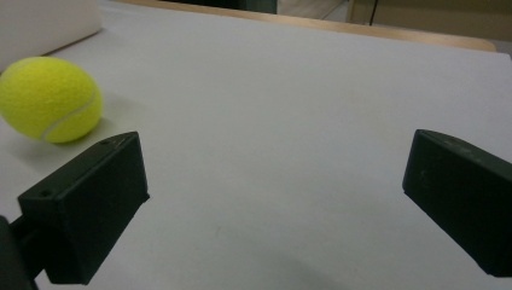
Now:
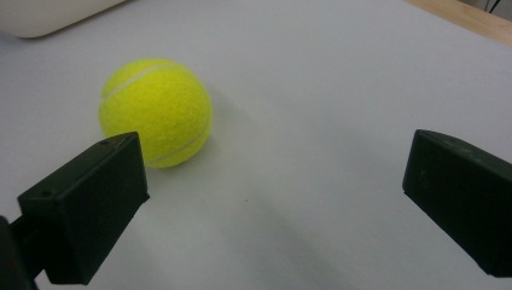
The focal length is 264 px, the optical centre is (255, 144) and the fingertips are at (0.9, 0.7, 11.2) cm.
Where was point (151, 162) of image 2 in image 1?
[42, 137]
